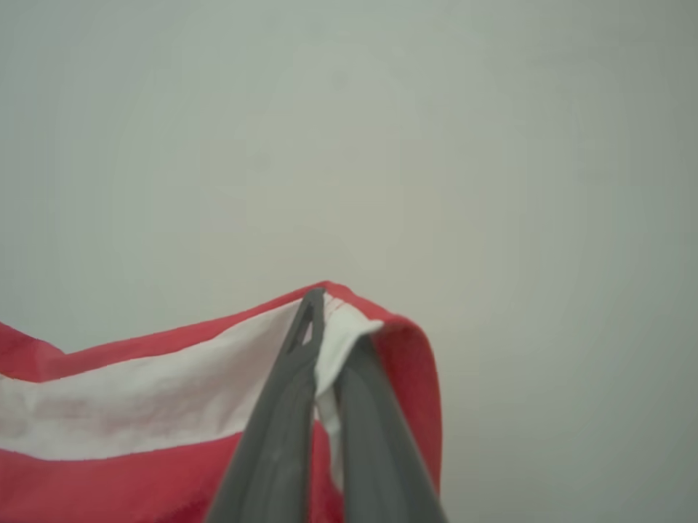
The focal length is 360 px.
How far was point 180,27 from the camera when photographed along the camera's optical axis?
17.23 inches

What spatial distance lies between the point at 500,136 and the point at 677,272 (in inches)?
8.79

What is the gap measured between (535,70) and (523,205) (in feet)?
0.47

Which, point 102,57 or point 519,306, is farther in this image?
point 102,57

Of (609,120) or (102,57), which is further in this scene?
(102,57)

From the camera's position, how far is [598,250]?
37.4 cm

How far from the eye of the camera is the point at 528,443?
0.41m

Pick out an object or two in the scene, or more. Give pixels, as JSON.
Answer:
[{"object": "garment", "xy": [93, 407]}]

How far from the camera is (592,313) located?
1.242ft

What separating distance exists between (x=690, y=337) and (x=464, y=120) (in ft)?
1.05

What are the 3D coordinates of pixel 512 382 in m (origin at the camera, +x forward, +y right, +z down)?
(0.406, 0.185, 0.137)

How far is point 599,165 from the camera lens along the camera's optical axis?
36.9 centimetres

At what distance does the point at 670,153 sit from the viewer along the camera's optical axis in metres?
0.35

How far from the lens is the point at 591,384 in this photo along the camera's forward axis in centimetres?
38.5

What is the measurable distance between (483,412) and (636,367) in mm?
164

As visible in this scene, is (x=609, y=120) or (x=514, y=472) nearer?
(x=609, y=120)

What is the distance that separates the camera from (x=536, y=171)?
38.4 centimetres

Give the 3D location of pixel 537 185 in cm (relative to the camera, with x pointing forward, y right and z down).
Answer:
(38.5, 20.2, -8.2)
